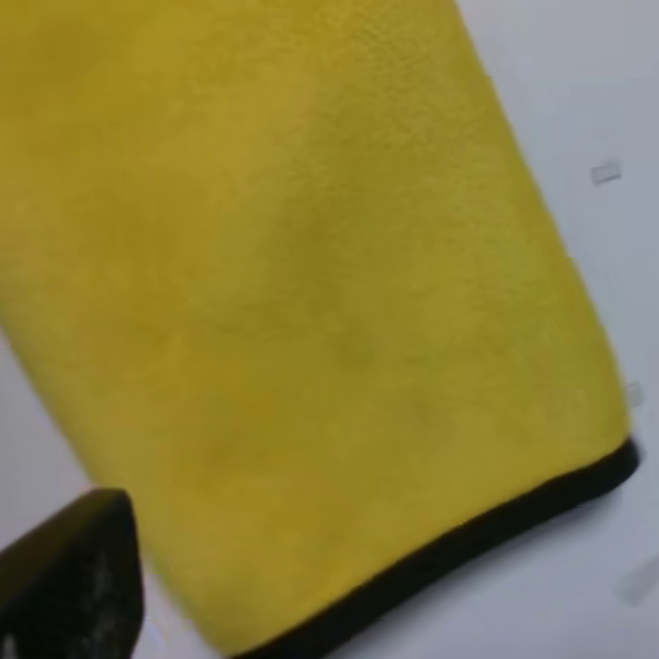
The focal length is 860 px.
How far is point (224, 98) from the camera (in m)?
0.221
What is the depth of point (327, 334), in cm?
23.2
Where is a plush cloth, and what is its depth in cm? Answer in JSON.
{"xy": [289, 296], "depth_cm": 22.7}
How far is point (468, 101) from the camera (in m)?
0.237
